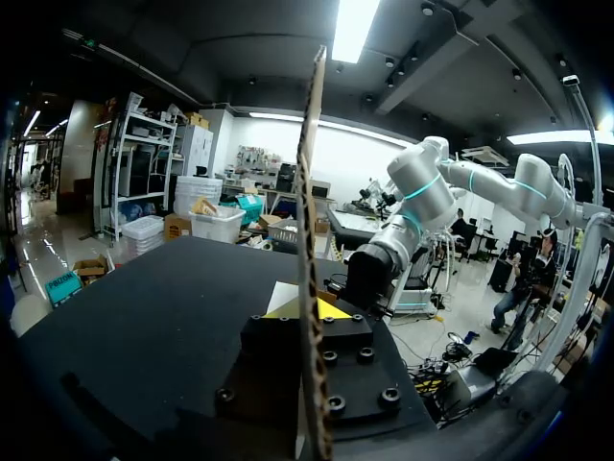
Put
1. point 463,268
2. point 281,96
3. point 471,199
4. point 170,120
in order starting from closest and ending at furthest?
point 170,120 → point 463,268 → point 281,96 → point 471,199

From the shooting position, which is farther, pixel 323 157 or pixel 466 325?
pixel 323 157

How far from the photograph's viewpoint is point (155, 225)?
1.510 meters

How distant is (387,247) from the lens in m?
0.358

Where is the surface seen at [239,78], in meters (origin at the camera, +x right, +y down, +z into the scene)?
(-1.656, -3.522, 3.697)

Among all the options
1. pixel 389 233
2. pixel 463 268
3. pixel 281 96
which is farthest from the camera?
pixel 281 96

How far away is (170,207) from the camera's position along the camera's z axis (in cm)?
310.8

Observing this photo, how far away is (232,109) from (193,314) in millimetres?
5382

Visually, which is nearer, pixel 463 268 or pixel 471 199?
pixel 463 268

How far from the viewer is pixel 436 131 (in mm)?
4132

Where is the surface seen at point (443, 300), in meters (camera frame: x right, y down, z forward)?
(1.745, 0.962, 2.069)

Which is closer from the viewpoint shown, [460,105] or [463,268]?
[460,105]

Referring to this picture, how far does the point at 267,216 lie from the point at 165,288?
1318mm

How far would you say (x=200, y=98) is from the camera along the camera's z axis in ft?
12.136

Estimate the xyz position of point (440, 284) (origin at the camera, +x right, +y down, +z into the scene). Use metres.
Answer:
(2.054, 0.918, 2.573)

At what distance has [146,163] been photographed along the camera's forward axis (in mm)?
2218

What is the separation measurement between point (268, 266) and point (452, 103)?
15.056ft

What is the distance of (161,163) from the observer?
2.927 meters

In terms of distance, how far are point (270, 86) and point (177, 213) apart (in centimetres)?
403.3

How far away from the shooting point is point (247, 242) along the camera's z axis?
143.5cm

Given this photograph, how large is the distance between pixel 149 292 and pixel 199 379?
0.247 meters

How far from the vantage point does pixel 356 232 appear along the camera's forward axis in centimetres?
136.0

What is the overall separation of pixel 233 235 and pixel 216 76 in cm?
452.9
